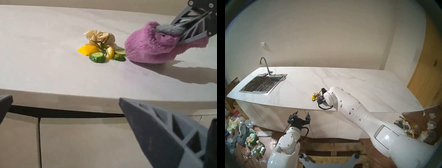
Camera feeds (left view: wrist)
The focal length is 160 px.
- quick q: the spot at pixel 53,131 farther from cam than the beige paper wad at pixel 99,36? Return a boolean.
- False
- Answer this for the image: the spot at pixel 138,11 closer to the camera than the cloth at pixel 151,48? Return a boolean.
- False
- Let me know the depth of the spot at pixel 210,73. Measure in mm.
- Approx. 285 millimetres
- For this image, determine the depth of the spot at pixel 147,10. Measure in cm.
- Approx. 112.1 centimetres
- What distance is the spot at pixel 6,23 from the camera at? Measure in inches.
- Approx. 15.4 inches
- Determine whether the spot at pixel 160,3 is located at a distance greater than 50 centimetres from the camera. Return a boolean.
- True
